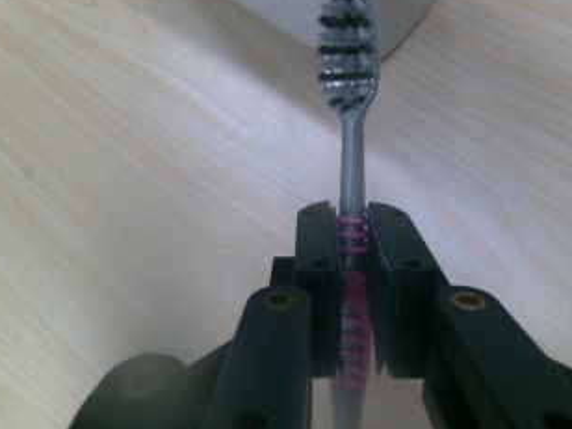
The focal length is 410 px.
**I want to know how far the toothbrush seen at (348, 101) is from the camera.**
About 9.5 centimeters.

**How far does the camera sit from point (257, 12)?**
About 18.7 centimeters.

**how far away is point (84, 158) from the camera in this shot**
About 20.0 centimeters.

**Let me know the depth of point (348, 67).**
About 9.2 centimeters.

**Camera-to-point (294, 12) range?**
About 16.1 centimeters.

